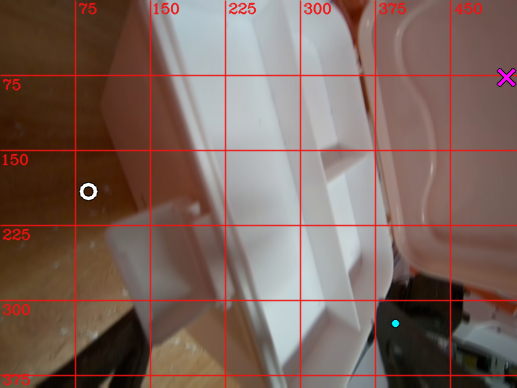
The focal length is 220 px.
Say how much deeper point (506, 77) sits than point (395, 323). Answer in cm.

5.0

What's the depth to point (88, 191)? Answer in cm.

15.8

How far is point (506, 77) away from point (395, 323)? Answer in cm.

16.5

